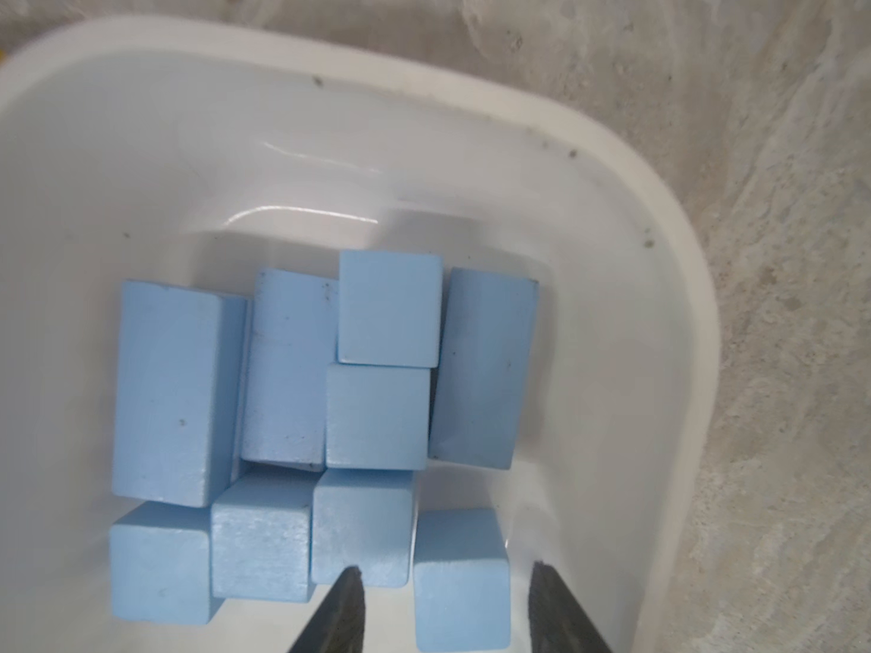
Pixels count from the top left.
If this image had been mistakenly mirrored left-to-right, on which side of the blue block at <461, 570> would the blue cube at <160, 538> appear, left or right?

Right

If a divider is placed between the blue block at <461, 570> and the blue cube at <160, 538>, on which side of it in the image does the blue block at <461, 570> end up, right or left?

Right

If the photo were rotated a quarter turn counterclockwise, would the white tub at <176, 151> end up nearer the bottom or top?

Bottom

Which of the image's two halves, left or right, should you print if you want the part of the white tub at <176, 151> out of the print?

Right

